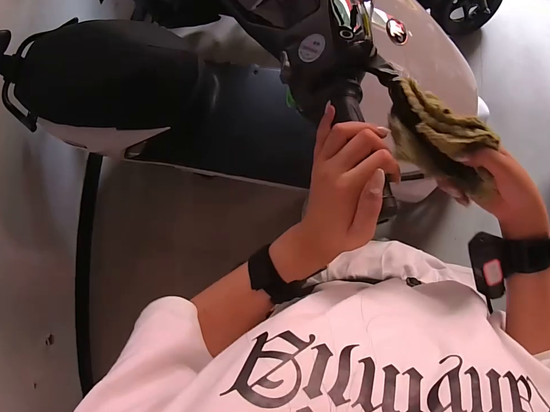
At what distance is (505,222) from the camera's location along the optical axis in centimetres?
29.5

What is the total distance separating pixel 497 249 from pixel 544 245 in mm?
53

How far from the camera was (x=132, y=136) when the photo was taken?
1.188 metres

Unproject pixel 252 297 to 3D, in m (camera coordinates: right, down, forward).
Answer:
(-0.023, 0.086, 0.327)

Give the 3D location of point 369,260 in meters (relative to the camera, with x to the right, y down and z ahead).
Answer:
(0.118, 0.069, 0.425)

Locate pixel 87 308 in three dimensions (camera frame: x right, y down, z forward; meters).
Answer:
(-1.126, 0.555, 1.775)

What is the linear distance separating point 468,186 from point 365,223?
0.123m

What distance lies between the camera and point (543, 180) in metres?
1.165

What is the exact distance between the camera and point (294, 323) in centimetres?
22.4

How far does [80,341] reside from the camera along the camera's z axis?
171.0 centimetres

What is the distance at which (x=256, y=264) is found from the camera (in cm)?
34.8

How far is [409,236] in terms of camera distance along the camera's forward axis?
50.72 inches

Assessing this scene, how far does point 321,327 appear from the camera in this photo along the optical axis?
0.216m

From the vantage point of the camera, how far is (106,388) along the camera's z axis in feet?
0.683

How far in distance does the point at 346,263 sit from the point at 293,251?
128 mm
